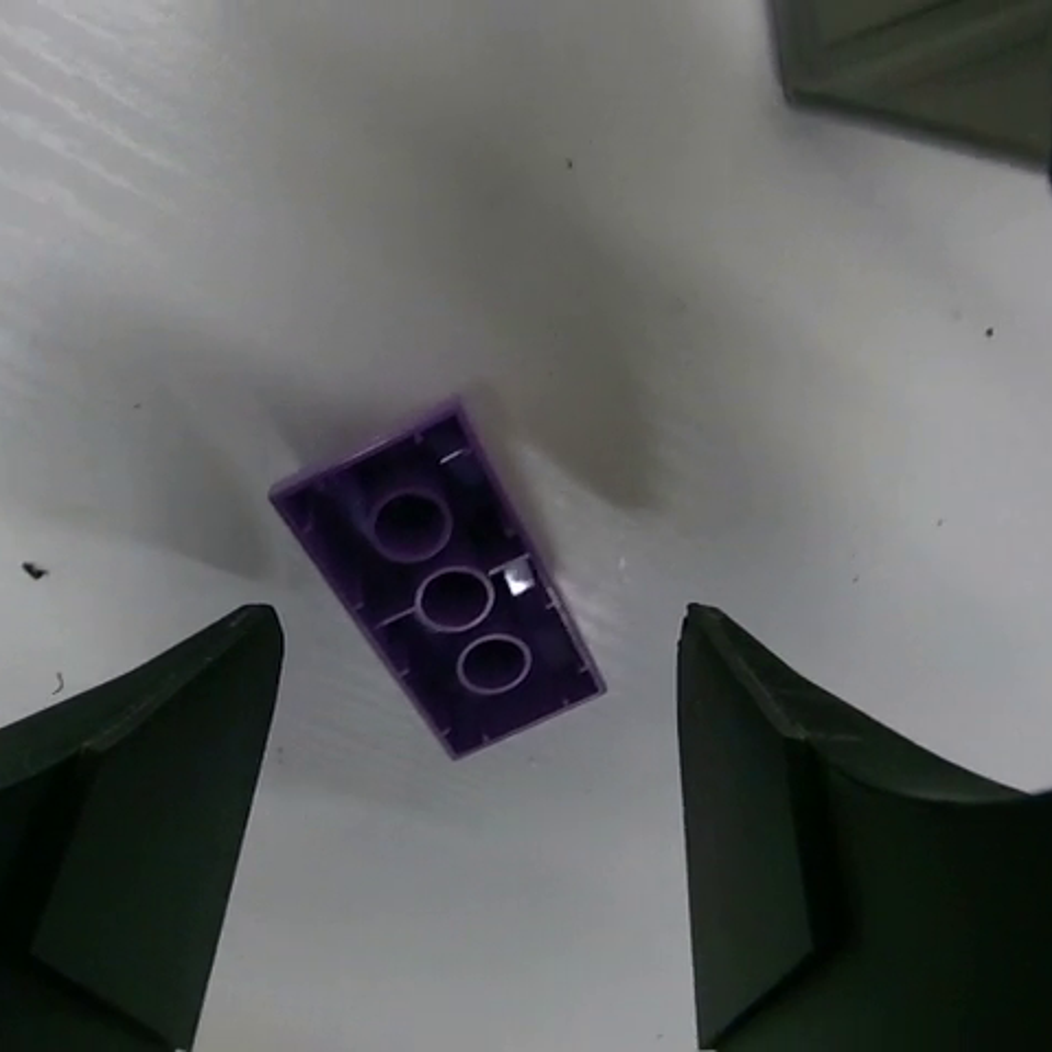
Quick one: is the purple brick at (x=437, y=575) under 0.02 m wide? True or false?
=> false
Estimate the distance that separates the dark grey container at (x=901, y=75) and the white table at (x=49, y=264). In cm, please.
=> 13.1 cm
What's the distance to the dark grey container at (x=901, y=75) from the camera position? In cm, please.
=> 12.9 cm
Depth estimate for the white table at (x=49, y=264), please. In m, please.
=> 0.126 m
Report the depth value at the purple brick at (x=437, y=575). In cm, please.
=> 13.9 cm
